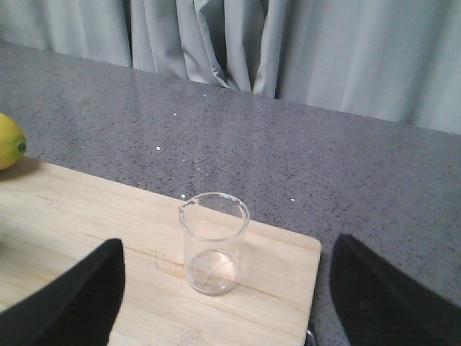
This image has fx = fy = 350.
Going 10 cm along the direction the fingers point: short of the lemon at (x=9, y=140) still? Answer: yes
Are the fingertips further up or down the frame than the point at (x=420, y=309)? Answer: up
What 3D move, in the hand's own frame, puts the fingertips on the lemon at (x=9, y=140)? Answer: 212 mm left, 27 mm down, 231 mm forward
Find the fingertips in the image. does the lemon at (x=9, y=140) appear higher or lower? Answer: higher
